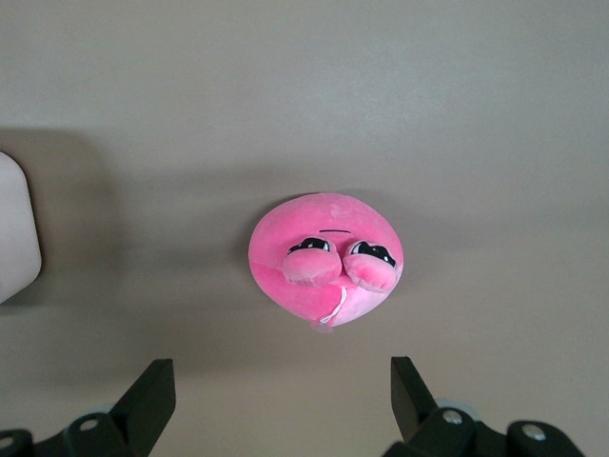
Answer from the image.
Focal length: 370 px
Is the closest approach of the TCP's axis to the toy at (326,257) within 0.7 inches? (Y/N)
N

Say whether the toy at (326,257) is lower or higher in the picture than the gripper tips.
higher

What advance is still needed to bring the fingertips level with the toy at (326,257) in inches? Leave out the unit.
6.7

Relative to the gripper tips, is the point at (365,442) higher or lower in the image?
lower

